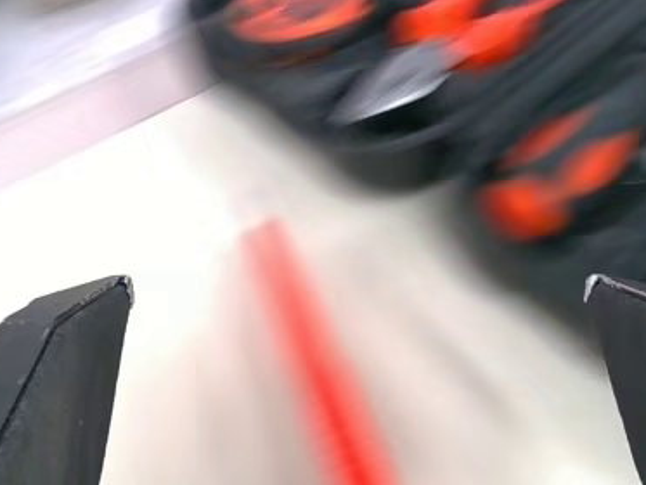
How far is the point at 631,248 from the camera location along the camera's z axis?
196 millimetres

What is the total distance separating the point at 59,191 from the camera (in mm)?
270

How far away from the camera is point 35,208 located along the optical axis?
10.48 inches

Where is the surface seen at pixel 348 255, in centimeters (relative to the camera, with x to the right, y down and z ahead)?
(0.8, 0.5, 22.8)

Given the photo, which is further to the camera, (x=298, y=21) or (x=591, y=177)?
(x=298, y=21)

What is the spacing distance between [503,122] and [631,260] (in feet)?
0.20

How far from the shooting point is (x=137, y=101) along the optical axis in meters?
0.30

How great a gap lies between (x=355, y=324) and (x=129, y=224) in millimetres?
99

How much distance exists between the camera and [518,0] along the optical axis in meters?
0.28

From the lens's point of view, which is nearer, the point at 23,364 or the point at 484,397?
the point at 23,364

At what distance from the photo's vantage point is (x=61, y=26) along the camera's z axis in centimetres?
34.0

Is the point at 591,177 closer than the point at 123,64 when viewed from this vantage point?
Yes

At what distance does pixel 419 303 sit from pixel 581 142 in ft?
0.24

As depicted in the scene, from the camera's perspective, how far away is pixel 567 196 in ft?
0.68

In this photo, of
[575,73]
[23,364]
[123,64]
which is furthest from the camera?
[123,64]

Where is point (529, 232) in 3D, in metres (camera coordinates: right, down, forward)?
(0.062, -0.003, 0.207)

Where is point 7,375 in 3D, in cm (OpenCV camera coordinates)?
(-3.2, 1.3, 6.7)

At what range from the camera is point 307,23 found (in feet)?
0.90

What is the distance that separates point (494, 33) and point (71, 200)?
6.85 inches

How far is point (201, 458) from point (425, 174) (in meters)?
0.12

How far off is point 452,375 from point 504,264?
0.129ft

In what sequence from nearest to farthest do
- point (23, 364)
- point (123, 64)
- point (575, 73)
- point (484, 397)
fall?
point (23, 364) < point (484, 397) < point (575, 73) < point (123, 64)

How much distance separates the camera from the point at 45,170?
27.9 cm
